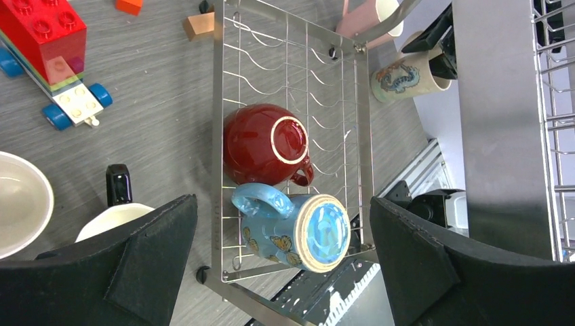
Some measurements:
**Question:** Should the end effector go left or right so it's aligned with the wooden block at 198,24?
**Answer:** Left

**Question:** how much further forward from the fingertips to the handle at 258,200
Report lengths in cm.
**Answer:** 10.5 centimetres

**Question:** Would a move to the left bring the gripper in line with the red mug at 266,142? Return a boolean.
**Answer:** True

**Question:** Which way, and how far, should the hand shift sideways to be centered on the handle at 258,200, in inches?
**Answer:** Left by 1.2 inches

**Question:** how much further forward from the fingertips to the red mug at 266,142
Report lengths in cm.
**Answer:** 14.6 centimetres

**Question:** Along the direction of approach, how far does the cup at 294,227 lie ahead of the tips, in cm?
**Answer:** 6.1 centimetres

